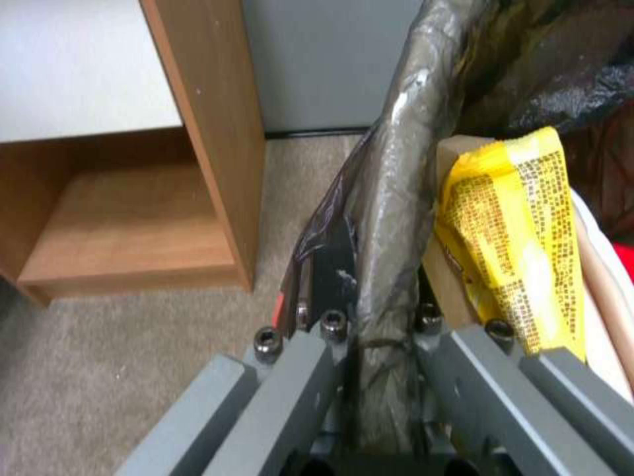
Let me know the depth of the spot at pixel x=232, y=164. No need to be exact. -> It's about 48 cm away.
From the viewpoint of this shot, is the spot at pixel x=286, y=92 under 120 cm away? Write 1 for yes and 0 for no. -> 1
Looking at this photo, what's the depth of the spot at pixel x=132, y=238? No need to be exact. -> Its depth is about 56 cm.
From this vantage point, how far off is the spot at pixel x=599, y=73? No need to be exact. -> Approximately 17 cm.
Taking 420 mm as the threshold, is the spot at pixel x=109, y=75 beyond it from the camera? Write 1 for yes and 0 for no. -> 0
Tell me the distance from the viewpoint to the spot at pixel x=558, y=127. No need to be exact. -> That's 18 cm.
